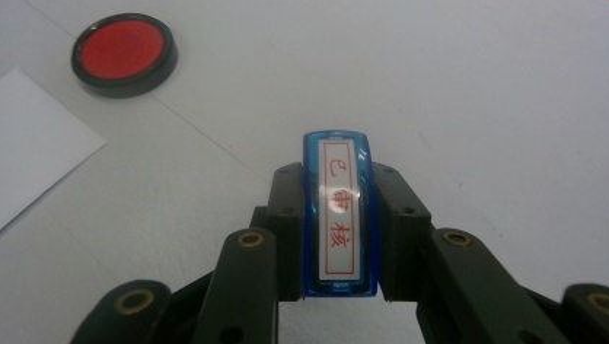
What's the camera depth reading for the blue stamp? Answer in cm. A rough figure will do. 8 cm or so.
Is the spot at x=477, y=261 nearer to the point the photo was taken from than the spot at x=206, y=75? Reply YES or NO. YES
